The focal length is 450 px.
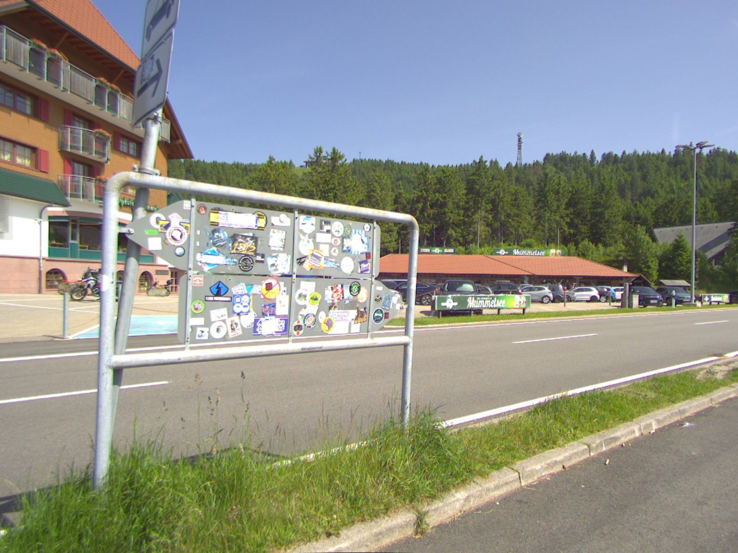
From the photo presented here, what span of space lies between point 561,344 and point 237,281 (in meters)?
9.68

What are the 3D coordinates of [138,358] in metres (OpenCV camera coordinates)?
(-4.00, 1.36, 7.80)

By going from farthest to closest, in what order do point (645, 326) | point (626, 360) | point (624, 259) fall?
1. point (624, 259)
2. point (645, 326)
3. point (626, 360)

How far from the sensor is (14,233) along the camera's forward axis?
78.0ft

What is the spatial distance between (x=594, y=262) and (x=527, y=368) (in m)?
68.3

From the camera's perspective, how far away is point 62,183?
2779 cm

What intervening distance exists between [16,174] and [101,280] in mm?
28043

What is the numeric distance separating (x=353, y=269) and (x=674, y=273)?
83511 mm

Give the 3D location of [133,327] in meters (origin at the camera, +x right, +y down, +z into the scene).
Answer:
(-6.41, 1.33, 12.22)

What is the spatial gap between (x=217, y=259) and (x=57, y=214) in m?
32.0

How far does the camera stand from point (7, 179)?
897 inches

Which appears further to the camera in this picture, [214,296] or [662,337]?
[662,337]

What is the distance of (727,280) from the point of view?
7212 cm

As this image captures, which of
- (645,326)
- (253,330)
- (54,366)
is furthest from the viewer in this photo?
(645,326)

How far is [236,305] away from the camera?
2.37 meters

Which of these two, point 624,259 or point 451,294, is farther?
point 624,259

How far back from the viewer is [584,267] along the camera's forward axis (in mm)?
66899

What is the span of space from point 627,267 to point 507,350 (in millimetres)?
74956

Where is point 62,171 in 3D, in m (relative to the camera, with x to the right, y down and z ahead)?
(-19.17, -6.35, 28.15)

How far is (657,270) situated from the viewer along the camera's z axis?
72976mm

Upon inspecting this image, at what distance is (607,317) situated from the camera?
1872 centimetres

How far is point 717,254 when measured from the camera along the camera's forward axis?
7621 centimetres

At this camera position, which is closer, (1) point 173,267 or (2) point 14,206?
(1) point 173,267
